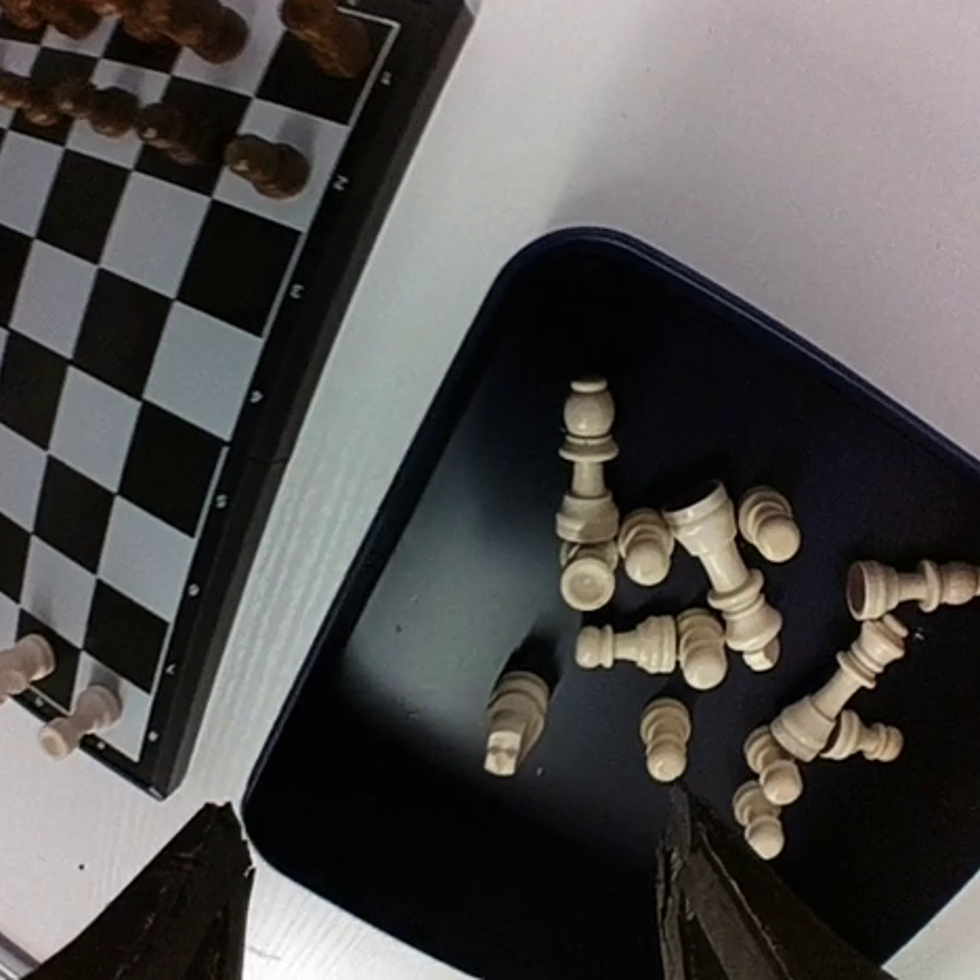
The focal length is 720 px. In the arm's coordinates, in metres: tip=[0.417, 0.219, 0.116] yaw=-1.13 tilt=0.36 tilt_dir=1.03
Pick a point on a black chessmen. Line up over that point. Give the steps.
Black chessmen: pixel (273, 166)
Spot straight below the gripper: (531, 593)
Gap right in the picture: about -0.061 m
Gap up in the picture: about 0.118 m
Picture right, in the arm's axes = (cos(yaw), sin(yaw)) = (cos(-1.13), sin(-1.13)) = (0.427, -0.904)
Picture up, in the arm's axes = (-sin(yaw), cos(yaw)) = (0.904, 0.427)
Move = gap right * picture right + gap up * picture up = -0.061 * (0.427, -0.904) + 0.118 * (0.904, 0.427) = (0.081, 0.106) m
New position = tip + move = (0.417, 0.219) + (0.081, 0.106) = (0.498, 0.325) m
Distance to move = sqrt(0.081^2 + 0.106^2) = 0.133 m
Already lined up (within 0.02 m)? 0.133 >= 0.02, so no
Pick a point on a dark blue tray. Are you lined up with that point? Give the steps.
Dark blue tray: pixel (521, 876)
Spot straight below the gripper: (531, 593)
Gap right in the picture: about 0.000 m
Gap up in the picture: about -0.098 m
Picture right, in the arm's axes = (cos(yaw), sin(yaw)) = (cos(-1.13), sin(-1.13)) = (0.427, -0.904)
Picture up, in the arm's axes = (-sin(yaw), cos(yaw)) = (0.904, 0.427)
Move = gap right * picture right + gap up * picture up = 0.000 * (0.427, -0.904) + (-0.098) * (0.904, 0.427) = (-0.089, -0.042) m
New position = tip + move = (0.417, 0.219) + (-0.089, -0.042) = (0.328, 0.177) m
Distance to move = sqrt((-0.089)^2 + (-0.042)^2) = 0.098 m
Lined up (within 0.02 m)? 0.098 >= 0.02, so no
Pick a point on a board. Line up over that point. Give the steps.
Board: pixel (64, 330)
Spot straight below the gripper: (531, 593)
Gap right in the picture: about -0.146 m
Gap up in the picture: about 0.081 m
Picture right, in the arm's axes = (cos(yaw), sin(yaw)) = (cos(-1.13), sin(-1.13)) = (0.427, -0.904)
Picture up, in the arm's axes = (-sin(yaw), cos(yaw)) = (0.904, 0.427)
Move = gap right * picture right + gap up * picture up = -0.146 * (0.427, -0.904) + 0.081 * (0.904, 0.427) = (0.011, 0.167) m
New position = tip + move = (0.417, 0.219) + (0.011, 0.167) = (0.428, 0.386) m
Distance to move = sqrt(0.011^2 + 0.167^2) = 0.167 m
Already lined up (within 0.02 m)? 0.167 >= 0.02, so no
